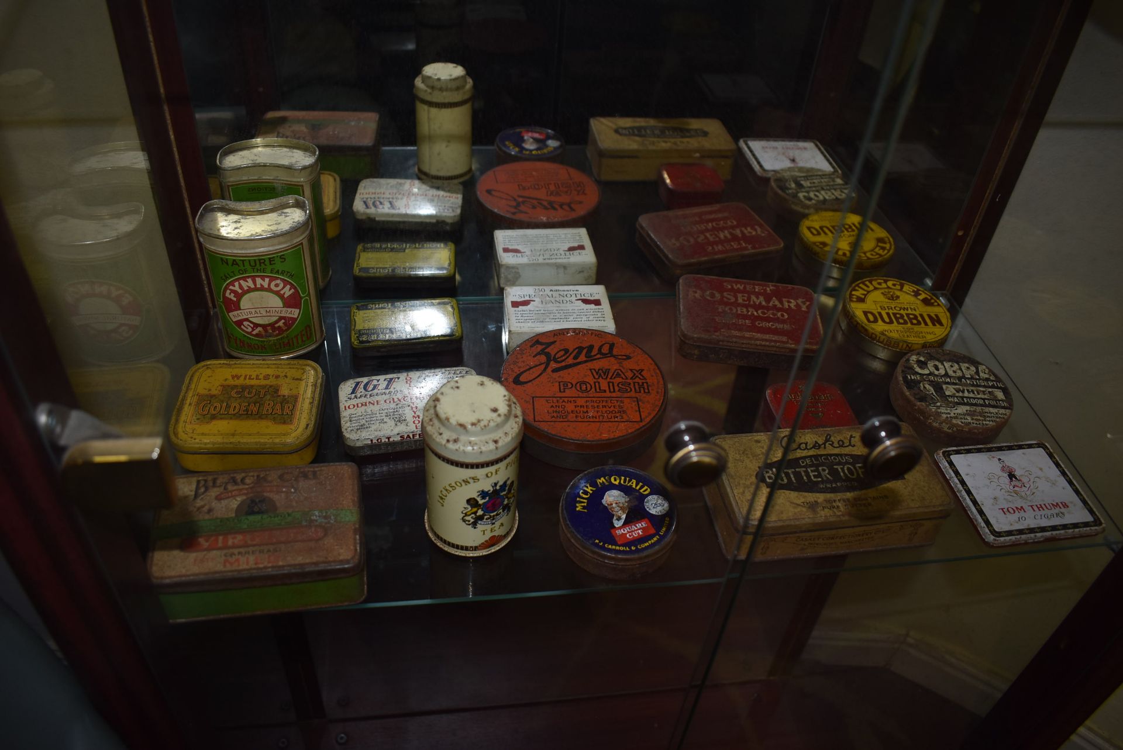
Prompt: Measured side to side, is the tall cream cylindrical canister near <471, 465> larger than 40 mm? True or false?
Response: true

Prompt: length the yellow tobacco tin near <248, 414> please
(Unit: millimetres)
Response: 110 mm, roughly.

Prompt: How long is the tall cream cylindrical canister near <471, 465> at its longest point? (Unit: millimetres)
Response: It's about 114 mm long.

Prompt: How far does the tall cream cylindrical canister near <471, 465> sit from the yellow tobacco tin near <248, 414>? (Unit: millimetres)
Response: Around 186 mm, point to point.

